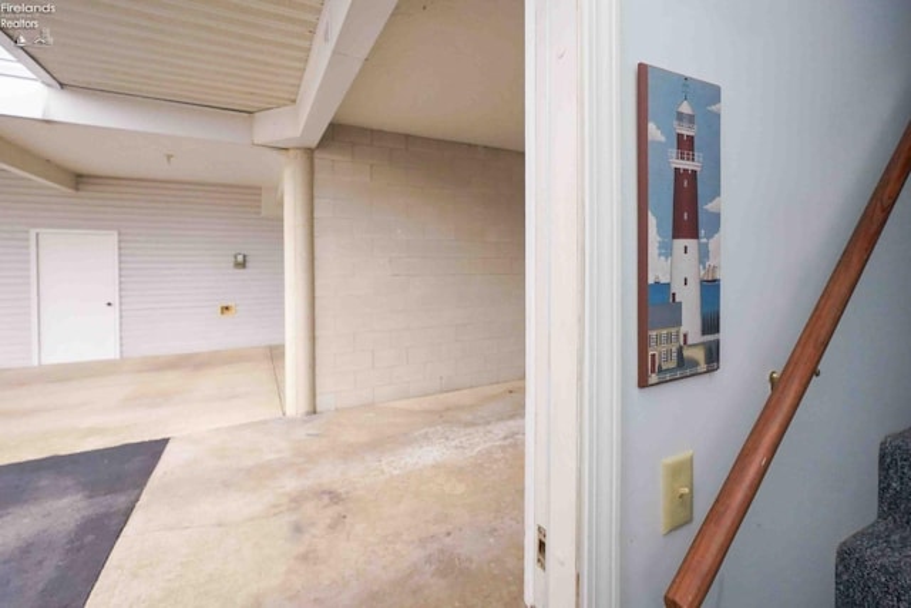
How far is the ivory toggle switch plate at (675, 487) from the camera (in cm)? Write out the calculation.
Edge pixels: (676, 455), (676, 529)
True span ≈ 14.3 cm
Span in the image = 529 - 455 = 74 px
Focal length ≈ 420 px
Depth = focal length * true span / span in the image = 420 * 14.3 / 74 = 81.2 cm
